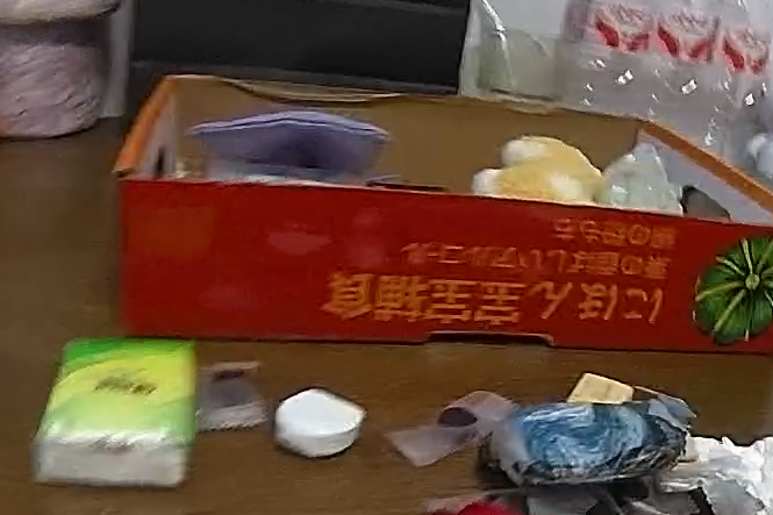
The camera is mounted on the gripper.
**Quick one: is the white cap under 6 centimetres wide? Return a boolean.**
True

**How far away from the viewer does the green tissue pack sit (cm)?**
The green tissue pack has a depth from the camera of 25.9 centimetres.

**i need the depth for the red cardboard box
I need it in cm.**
Relative to the camera, the red cardboard box sits at a depth of 36.6 centimetres.

